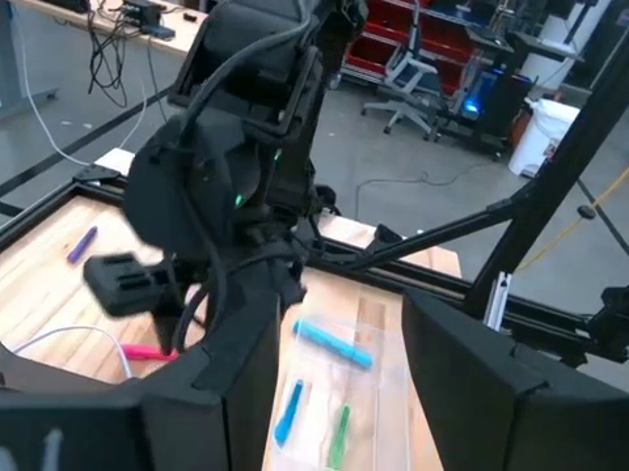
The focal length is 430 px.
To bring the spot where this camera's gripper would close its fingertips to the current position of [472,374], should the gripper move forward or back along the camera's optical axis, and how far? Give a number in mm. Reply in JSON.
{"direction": "back", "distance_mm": 37}

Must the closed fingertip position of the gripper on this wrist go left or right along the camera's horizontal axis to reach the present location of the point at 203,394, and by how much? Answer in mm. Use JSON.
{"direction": "left", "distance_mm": 23}

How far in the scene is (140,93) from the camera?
313.7 cm

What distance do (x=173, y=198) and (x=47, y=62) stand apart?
3.77 metres

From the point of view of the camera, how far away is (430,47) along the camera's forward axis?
390.2 cm

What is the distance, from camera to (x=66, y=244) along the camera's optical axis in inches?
25.16

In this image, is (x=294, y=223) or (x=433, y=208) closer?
(x=294, y=223)

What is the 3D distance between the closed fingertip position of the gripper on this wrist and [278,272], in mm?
198

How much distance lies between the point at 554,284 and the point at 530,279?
6.43 inches

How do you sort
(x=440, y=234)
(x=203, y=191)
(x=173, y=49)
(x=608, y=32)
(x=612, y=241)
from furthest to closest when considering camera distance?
(x=608, y=32), (x=612, y=241), (x=173, y=49), (x=440, y=234), (x=203, y=191)

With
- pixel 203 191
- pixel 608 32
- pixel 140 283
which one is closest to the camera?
pixel 203 191

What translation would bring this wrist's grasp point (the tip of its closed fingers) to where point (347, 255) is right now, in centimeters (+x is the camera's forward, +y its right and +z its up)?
(64.7, 5.1, -1.6)

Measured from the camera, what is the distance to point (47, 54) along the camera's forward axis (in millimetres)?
3269

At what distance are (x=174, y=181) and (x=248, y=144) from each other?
2.09 inches

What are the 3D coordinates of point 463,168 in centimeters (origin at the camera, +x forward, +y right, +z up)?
(358.7, 124.6, 56.6)

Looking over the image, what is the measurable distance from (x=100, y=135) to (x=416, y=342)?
2.87 m

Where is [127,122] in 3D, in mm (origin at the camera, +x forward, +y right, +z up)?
(2778, -1239, 751)

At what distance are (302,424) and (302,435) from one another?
13 millimetres

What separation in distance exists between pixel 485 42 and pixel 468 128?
2.442 feet

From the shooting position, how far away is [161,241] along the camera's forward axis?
0.765 feet

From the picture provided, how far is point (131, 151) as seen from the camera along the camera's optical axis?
251.7 centimetres

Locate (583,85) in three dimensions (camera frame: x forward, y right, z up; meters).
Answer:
(3.766, 2.373, 1.323)

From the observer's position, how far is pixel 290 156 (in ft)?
2.04

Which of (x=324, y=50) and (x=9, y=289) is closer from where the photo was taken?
(x=324, y=50)

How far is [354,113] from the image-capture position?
3979 millimetres

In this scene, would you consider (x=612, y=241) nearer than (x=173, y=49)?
No

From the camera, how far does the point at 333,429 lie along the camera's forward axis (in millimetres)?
512
